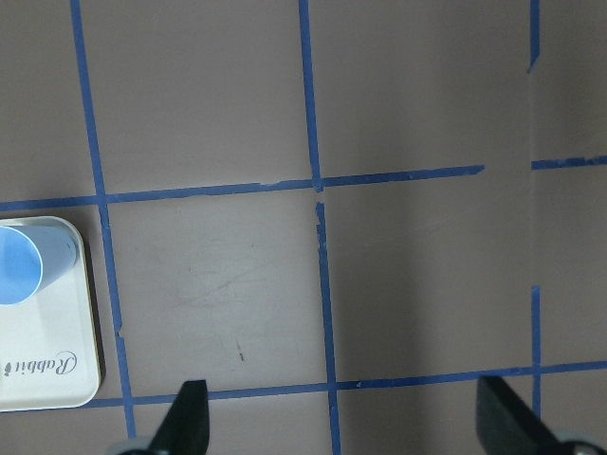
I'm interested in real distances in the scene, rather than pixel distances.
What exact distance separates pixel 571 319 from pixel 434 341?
0.526ft

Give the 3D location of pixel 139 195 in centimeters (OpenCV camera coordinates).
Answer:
(-18.4, -3.7, 48.8)

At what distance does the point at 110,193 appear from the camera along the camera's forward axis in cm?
48.7

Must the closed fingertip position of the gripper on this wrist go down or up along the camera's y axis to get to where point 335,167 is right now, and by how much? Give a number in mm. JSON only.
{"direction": "up", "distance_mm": 126}

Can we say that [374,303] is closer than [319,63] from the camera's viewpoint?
No

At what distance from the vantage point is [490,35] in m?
0.468

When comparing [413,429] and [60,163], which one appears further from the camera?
[413,429]

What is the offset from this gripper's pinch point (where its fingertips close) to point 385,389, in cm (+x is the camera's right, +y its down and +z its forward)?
(8.1, 13.1, 35.9)

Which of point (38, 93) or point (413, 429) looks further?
point (413, 429)

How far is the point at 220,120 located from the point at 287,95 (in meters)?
0.078

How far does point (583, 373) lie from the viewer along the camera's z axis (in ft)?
1.700

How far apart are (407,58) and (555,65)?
0.526ft

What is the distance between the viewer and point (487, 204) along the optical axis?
49.1 cm

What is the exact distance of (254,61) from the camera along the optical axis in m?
0.470

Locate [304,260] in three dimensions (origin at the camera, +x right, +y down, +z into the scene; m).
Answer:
(-0.001, 0.035, 0.499)

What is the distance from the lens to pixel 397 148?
1.584 feet

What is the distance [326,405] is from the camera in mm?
521

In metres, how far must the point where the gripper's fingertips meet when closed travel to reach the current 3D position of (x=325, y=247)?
0.339

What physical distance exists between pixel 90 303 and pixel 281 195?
0.816ft

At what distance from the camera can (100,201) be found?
0.488 m

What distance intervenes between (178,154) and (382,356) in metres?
0.327

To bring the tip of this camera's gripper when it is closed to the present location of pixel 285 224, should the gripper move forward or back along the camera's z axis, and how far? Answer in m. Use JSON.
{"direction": "forward", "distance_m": 0.333}

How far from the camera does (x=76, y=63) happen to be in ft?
1.539

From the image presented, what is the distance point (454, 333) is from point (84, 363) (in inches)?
16.95

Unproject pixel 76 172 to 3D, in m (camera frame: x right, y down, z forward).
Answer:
(-0.253, -0.063, 0.484)
